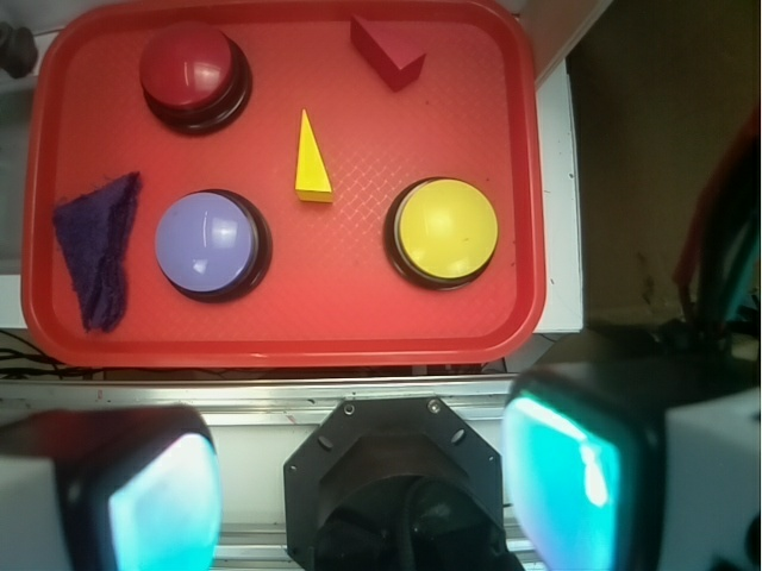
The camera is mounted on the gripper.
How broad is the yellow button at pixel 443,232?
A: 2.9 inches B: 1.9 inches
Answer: A
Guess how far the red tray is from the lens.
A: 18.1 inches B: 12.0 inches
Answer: B
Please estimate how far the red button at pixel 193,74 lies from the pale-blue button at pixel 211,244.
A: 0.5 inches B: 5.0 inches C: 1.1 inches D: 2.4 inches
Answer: B
